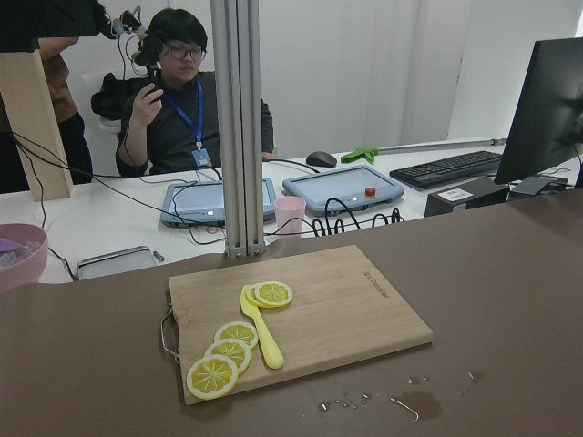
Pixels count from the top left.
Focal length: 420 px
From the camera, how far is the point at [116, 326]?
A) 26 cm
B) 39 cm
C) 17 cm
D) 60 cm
D
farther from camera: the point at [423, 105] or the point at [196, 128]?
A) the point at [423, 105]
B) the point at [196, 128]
A
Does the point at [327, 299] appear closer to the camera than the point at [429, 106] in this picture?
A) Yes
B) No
A
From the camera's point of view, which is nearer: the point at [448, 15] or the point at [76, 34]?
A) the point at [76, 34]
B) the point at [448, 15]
A
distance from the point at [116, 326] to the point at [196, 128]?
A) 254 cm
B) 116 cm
B
